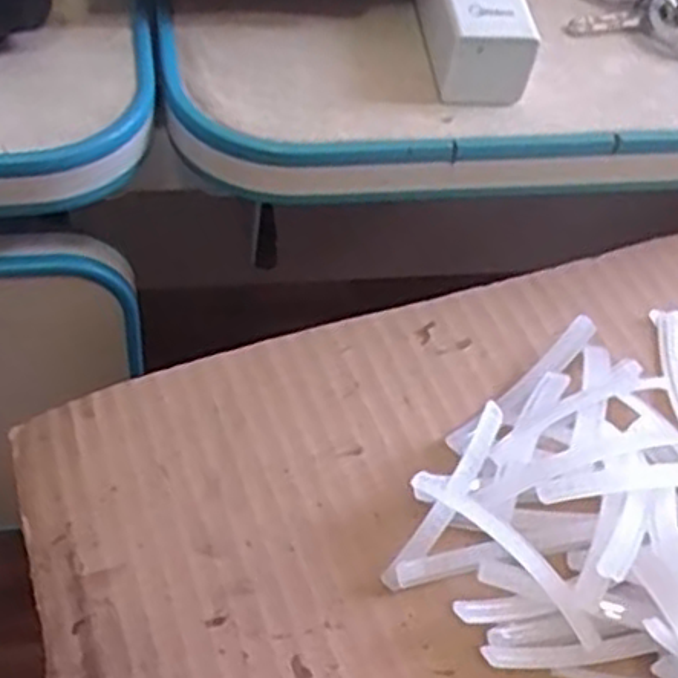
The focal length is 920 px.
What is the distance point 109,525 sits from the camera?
27.3 centimetres

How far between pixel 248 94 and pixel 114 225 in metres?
0.094

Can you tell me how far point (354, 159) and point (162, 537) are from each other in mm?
138

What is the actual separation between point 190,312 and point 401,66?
15.8 cm

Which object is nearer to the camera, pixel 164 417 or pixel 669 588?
pixel 669 588

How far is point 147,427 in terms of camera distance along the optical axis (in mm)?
300

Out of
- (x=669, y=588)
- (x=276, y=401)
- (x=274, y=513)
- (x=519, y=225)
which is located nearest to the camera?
(x=669, y=588)

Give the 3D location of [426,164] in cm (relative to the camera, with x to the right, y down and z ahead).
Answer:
(2.8, -5.7, 32.1)

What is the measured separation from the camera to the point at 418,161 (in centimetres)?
32.0

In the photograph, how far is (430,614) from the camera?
0.261 meters

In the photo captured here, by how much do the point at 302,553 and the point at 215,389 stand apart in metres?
0.070

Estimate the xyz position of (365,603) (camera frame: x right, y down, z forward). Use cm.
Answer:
(0.8, 7.7, 26.2)

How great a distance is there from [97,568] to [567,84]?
238 millimetres

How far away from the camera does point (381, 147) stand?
0.315m

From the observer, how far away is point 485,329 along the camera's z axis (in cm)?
33.4

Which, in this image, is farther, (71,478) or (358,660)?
(71,478)

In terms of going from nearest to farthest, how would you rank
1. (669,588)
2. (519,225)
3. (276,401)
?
(669,588) < (276,401) < (519,225)

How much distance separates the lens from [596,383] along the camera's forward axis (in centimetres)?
30.7

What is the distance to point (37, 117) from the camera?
0.311 meters

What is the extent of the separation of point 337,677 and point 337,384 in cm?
10.3

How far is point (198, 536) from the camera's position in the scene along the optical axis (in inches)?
10.72

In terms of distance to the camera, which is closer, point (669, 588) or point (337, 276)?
point (669, 588)

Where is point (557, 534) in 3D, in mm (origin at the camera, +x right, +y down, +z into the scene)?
(64, 58, 275)
